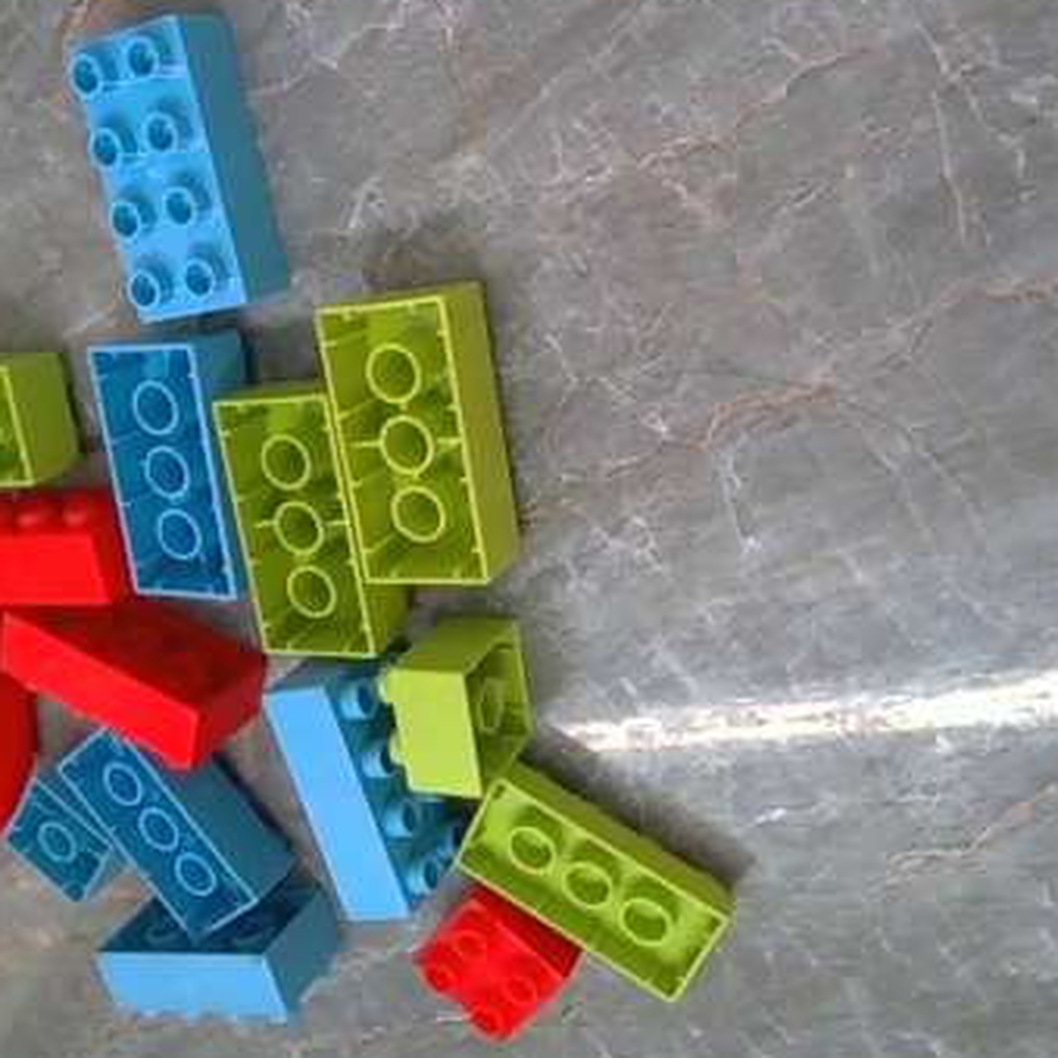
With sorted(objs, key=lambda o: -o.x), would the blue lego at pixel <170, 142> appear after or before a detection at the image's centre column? After.
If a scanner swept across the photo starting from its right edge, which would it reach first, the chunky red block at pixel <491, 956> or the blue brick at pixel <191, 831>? The chunky red block.
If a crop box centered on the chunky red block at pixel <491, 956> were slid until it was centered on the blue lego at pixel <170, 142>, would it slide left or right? Left.
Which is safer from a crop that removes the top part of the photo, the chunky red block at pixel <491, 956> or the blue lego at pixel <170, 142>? The chunky red block.
